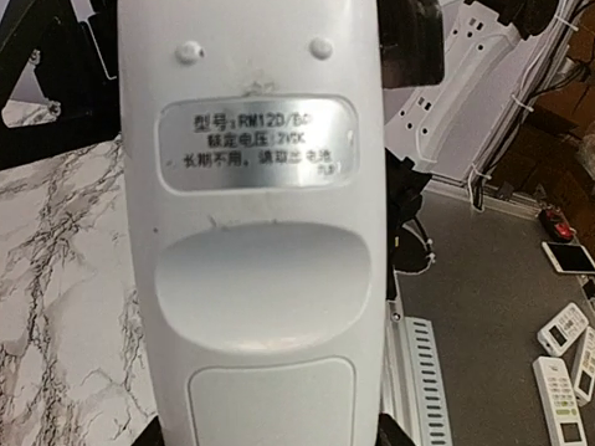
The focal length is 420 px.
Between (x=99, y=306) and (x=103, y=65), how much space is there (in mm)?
313

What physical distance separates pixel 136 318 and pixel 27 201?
0.22 metres

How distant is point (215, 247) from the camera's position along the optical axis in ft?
0.20

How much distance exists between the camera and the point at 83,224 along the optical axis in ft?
1.50

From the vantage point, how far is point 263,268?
0.205 ft

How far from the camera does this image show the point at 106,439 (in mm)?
300

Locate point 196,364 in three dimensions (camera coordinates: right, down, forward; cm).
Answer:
(-1.6, 2.2, 6.2)

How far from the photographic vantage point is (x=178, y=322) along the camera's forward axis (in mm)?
62

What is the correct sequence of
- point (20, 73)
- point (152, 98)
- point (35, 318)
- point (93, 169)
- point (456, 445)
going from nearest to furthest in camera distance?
point (152, 98) < point (20, 73) < point (35, 318) < point (456, 445) < point (93, 169)

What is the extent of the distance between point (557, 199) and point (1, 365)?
2.33 metres

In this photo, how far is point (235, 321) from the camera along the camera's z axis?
62 millimetres

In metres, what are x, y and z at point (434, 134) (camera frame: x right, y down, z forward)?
(0.145, -0.092, 0.422)

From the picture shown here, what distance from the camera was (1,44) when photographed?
86 millimetres

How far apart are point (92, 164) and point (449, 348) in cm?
52.8

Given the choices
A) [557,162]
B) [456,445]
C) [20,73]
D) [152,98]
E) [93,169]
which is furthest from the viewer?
[557,162]

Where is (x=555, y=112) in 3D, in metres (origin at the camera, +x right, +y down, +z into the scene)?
(1.251, -0.522, 1.717)

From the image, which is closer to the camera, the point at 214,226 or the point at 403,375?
the point at 214,226

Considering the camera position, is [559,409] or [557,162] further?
[557,162]

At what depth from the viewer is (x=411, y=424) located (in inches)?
15.42

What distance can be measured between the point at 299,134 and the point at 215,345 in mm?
34

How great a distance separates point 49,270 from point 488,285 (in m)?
0.58

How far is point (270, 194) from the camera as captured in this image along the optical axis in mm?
60

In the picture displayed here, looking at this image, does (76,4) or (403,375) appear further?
(76,4)
